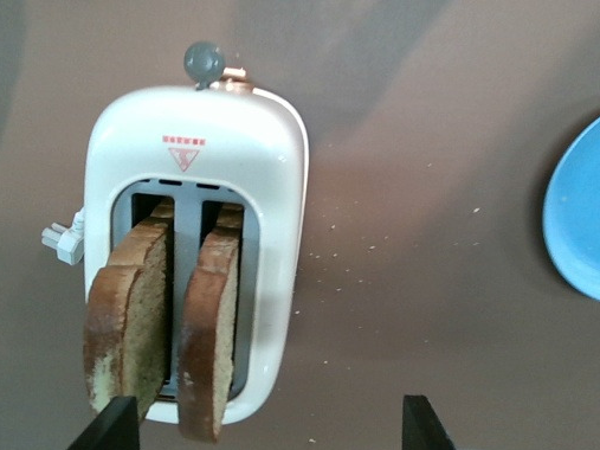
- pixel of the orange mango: not found
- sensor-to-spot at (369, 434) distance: 0.501 m
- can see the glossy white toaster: yes
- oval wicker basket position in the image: not in this picture
